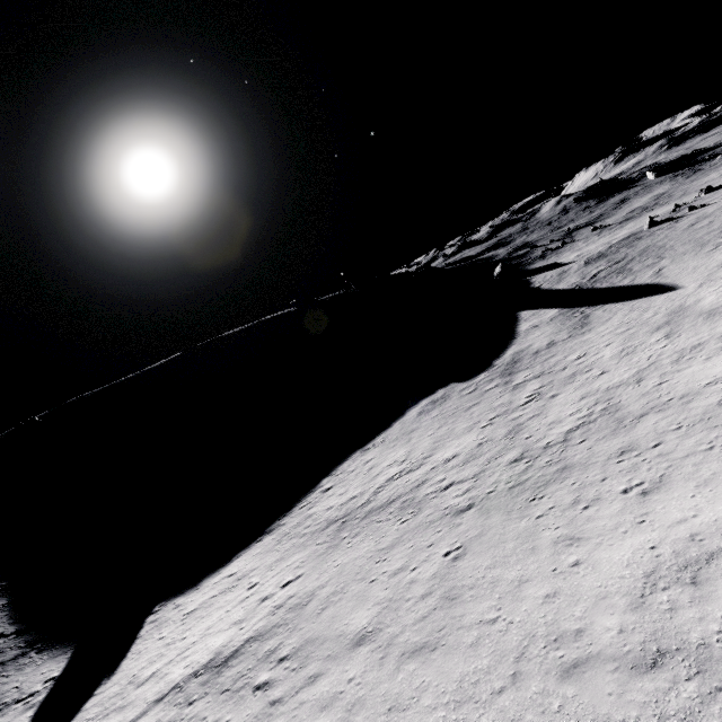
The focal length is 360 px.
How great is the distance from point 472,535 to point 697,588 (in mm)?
6877

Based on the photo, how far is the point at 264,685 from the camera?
12531 mm

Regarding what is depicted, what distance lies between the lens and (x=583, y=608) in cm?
914

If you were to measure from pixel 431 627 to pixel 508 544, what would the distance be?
150 inches

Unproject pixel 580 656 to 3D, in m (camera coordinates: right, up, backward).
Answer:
(4.97, -6.68, -8.18)

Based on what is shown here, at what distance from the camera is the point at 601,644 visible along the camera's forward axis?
321 inches

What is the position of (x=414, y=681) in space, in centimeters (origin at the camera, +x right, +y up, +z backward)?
(143, -854, -961)

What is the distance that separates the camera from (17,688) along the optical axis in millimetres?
21766

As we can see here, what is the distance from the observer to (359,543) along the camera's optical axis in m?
18.2

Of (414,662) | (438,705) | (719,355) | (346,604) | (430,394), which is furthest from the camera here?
(430,394)

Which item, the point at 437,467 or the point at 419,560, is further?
the point at 437,467

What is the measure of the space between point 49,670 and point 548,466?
32045 mm

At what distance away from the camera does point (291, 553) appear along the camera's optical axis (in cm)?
2180

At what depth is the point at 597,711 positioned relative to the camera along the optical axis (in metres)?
7.11

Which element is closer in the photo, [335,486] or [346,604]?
[346,604]

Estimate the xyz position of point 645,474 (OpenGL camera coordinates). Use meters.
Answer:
(9.78, -3.89, -12.39)

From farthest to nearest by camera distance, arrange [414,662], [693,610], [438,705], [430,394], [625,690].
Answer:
[430,394] > [414,662] > [438,705] > [693,610] > [625,690]

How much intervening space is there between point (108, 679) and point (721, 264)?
48.8 meters

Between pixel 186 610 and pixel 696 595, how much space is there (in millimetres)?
25353

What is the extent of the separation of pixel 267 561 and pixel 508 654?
17.5 meters

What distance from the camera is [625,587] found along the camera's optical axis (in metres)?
9.10

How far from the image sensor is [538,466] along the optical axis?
16156 millimetres

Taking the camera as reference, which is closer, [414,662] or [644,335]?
[414,662]
